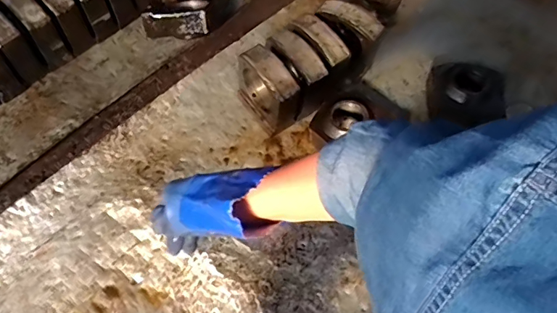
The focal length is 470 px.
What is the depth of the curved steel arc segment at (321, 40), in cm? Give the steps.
Endpoints: (300, 17), (343, 61)
Physical span ~ 13.5 cm
Span in the image = sqrt((343 - 300)**2 + (61 - 17)**2) = 62 px
Distance = focal length * physical span / span in the image = 470 * 13.5 / 62 = 102.3 cm
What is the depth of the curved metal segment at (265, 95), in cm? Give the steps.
Endpoints: (240, 54), (294, 122)
Physical span ~ 19.6 cm
Span in the image = sqrt((294 - 240)**2 + (122 - 54)**2) = 87 px
Distance = focal length * physical span / span in the image = 470 * 19.6 / 87 = 105.9 cm
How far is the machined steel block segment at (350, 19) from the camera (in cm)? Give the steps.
Endpoints: (325, 1), (381, 32)
Physical span ~ 14.5 cm
Span in the image = sqrt((381 - 325)**2 + (32 - 1)**2) = 64 px
Distance = focal length * physical span / span in the image = 470 * 14.5 / 64 = 106.5 cm
